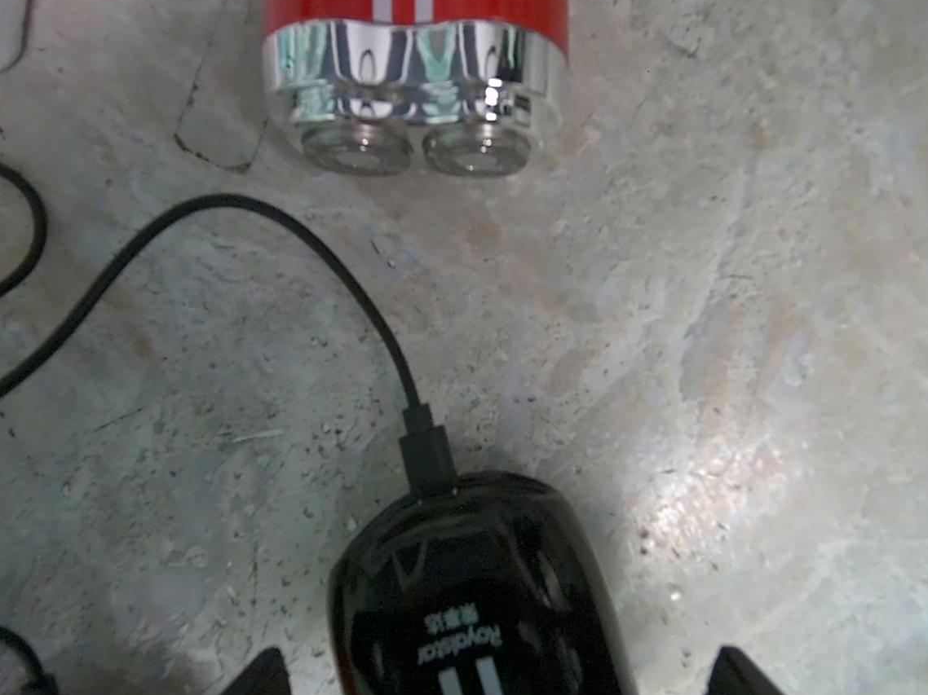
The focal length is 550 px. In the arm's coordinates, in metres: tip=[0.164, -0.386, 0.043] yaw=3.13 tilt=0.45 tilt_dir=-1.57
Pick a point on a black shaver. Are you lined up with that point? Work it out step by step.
Black shaver: at (470, 586)
Where the gripper would land: (498, 664)
Offset right in the image ≈ -0.005 m
Offset up in the image ≈ 0.014 m
Image right, in the arm's axes = (cos(yaw), sin(yaw)) = (cos(3.13), sin(3.13)) = (-1.000, 0.012)
Image up, in the arm's axes = (-sin(yaw), cos(yaw)) = (-0.012, -1.000)
Move = offset right × image right + offset up × image up = -0.005 × (-1.000, 0.012) + 0.014 × (-0.012, -1.000) = (0.005, -0.014) m
New position = tip + move = (0.164, -0.386) + (0.005, -0.014) = (0.169, -0.400) m
Length of the move = √(0.005² + (-0.014)²) = 0.015 m
Lined up (within 0.02 m)? 0.015 < 0.02, so yes
